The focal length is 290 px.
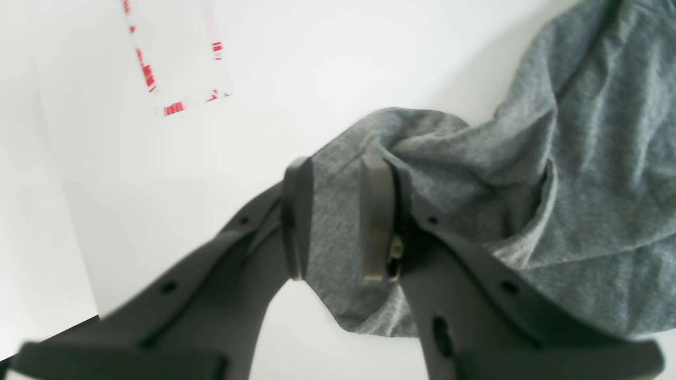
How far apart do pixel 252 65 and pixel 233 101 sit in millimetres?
33

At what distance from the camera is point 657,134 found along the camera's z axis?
0.160m

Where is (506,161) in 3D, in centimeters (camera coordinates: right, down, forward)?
(9.8, -1.9, 17.3)

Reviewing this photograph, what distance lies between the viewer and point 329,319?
0.759 ft

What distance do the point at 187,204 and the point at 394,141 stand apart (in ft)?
0.641

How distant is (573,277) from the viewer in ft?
0.574

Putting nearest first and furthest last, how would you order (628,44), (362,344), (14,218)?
(628,44)
(362,344)
(14,218)

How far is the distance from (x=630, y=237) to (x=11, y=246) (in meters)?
0.670

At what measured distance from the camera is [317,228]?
0.742ft

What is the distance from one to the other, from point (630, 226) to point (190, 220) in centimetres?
32.2

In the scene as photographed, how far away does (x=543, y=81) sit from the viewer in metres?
0.149

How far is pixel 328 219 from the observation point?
0.223m

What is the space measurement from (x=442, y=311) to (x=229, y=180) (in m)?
0.216

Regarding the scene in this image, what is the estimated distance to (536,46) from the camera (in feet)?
0.507

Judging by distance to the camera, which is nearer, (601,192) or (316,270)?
(601,192)

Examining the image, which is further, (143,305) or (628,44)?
(628,44)

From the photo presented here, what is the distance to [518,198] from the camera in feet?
0.584

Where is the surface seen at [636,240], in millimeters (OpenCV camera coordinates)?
(168, 27, 162)

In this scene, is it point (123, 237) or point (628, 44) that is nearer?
point (628, 44)

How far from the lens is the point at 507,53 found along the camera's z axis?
17.8cm

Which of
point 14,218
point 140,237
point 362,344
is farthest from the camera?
point 14,218

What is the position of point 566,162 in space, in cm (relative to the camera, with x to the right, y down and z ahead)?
(13.4, -1.9, 17.1)

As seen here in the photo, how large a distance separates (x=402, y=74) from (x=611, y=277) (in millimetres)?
181
